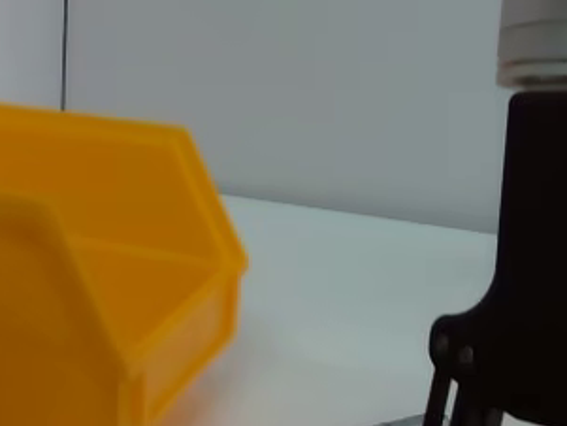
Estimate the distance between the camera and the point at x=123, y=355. 16.3in
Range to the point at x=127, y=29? 34.3in
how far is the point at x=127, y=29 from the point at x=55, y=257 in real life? 19.2in
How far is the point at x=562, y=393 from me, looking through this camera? 12.4in
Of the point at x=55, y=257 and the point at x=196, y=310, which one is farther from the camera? The point at x=196, y=310
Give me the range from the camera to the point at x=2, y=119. 21.5in
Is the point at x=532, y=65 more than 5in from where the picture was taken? Yes
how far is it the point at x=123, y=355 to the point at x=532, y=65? 7.2in
